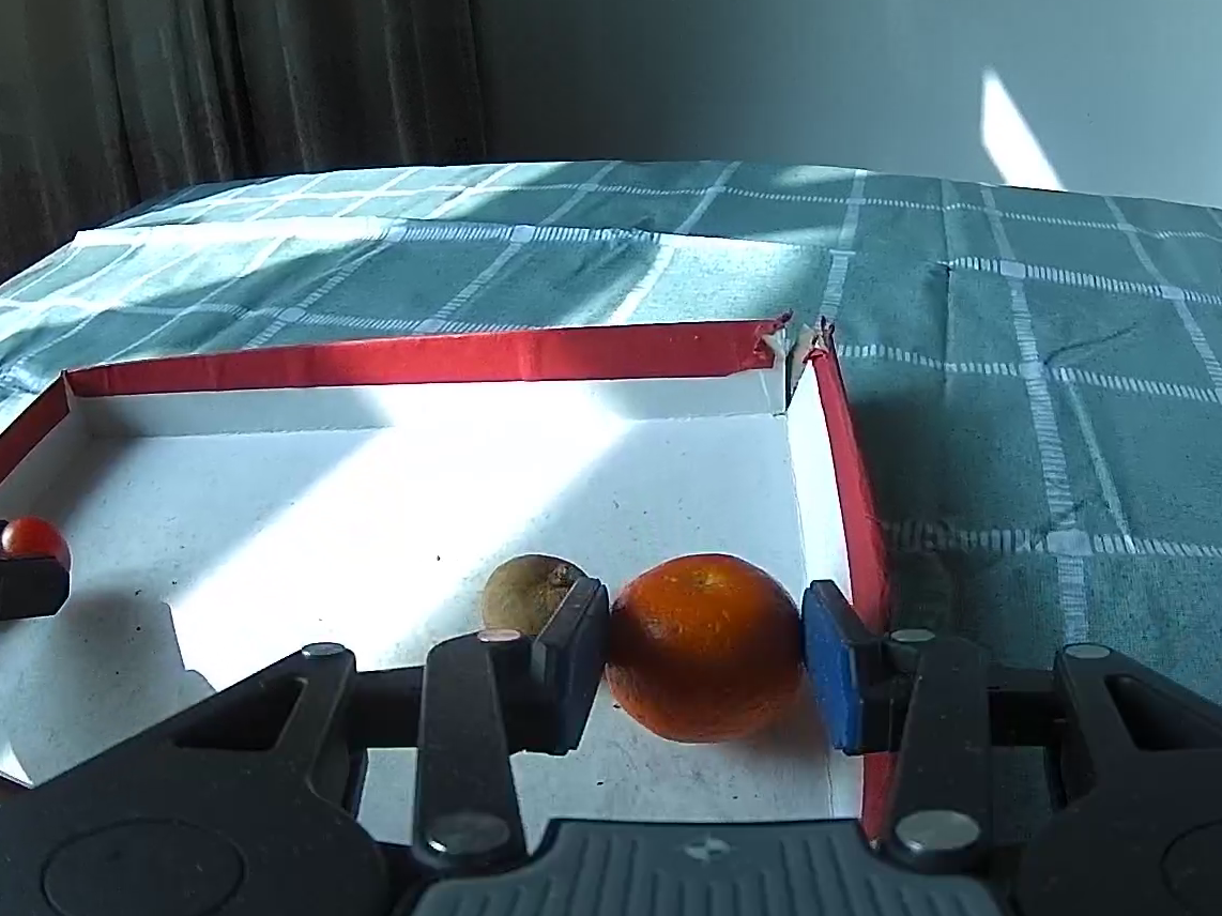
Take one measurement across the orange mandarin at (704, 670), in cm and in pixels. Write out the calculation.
Actual size ≈ 3.5 cm
Opposite edges: (704, 553), (704, 743)
Size in pixels = 743 − 553 = 190 px
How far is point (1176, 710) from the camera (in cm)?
7.2
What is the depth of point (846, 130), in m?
1.03
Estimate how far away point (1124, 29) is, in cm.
78.1
